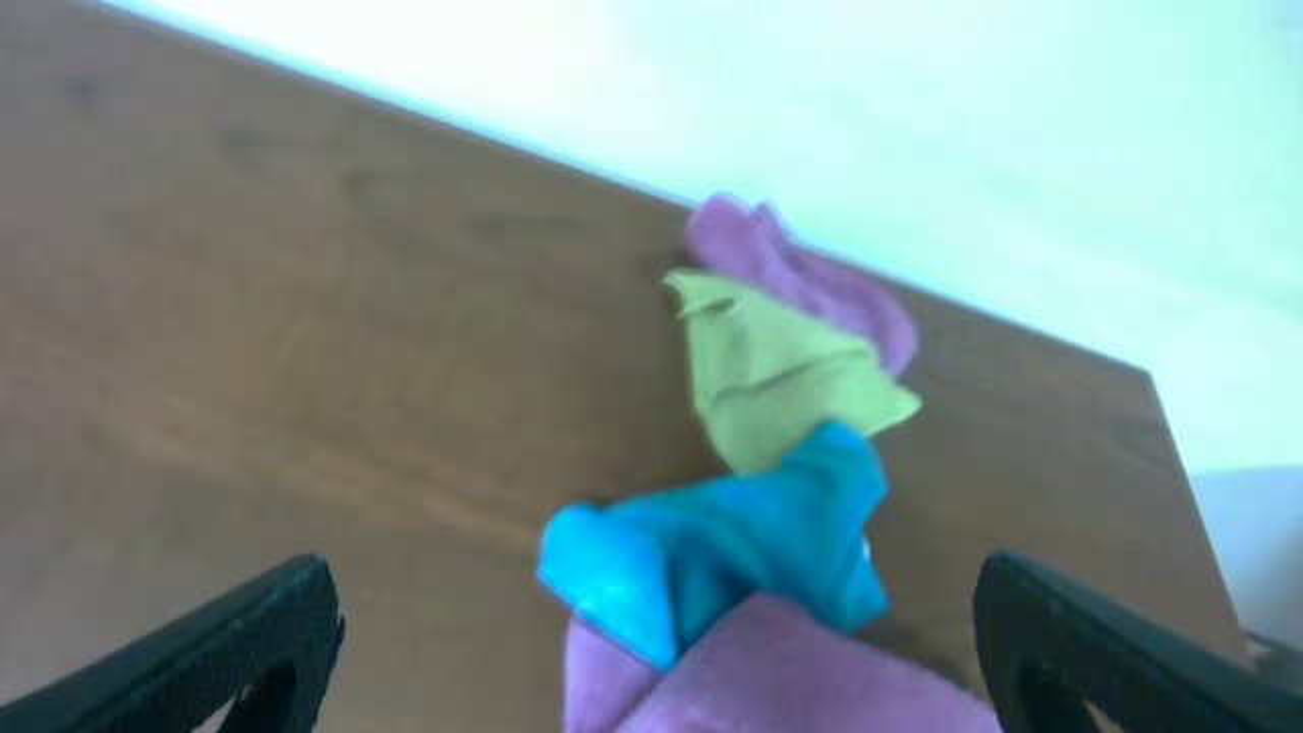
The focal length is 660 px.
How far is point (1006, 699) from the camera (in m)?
0.084
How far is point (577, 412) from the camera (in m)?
0.466
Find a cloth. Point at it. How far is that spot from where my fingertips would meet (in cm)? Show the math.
Where the fingertips would meet: at (644, 606), depth ≈ 9.5 cm
Cloth: at (744, 245), depth ≈ 54.6 cm
Forward = object depth - fingertip depth = 54.6 - 9.5 = 45.1 cm
Right of the fingertips ≈ 8.2 cm
Down from the fingertips ≈ -13.2 cm
Total distance = √(forward² + right² + down²) = √(45.1² + 8.2² + (-13.2)²) = 47.7 cm
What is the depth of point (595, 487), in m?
0.440
